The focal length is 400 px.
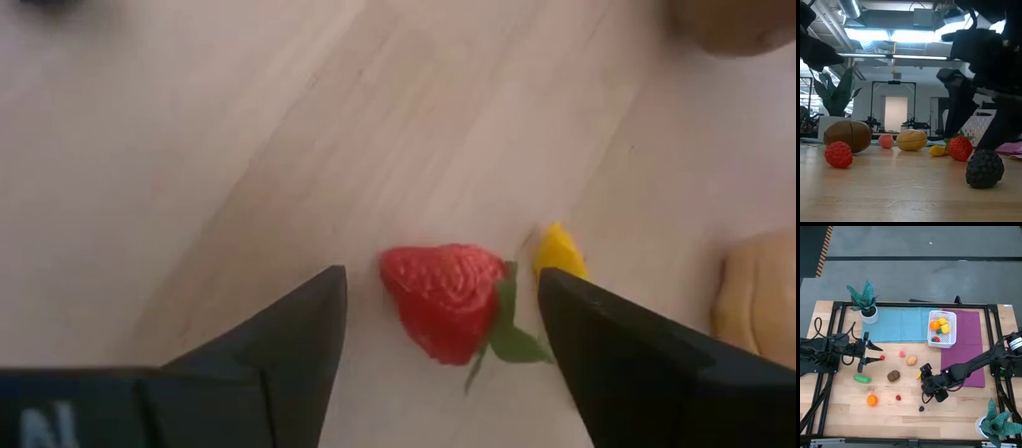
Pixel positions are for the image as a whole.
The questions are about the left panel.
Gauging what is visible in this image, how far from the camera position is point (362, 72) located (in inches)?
4.50

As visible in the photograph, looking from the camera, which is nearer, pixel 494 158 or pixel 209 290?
pixel 209 290

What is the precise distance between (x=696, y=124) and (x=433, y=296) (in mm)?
136

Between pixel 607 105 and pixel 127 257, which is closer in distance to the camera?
pixel 127 257

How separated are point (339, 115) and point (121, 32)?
55mm

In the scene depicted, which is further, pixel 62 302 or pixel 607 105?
pixel 607 105

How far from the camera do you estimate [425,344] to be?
0.108 metres

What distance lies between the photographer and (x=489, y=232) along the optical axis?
128mm

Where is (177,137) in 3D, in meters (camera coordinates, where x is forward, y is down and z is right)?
(0.099, -0.021, -0.054)

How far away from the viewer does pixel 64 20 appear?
0.092 metres

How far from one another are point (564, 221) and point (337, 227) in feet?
0.254

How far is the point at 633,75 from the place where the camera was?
0.148m

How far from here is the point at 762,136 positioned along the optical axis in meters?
0.171

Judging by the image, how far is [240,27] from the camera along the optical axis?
0.104 m

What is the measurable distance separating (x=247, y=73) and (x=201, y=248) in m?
0.046

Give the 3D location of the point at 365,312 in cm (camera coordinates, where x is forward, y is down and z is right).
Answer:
(11.5, 2.6, -0.9)

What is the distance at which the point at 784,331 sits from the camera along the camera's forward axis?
0.132m
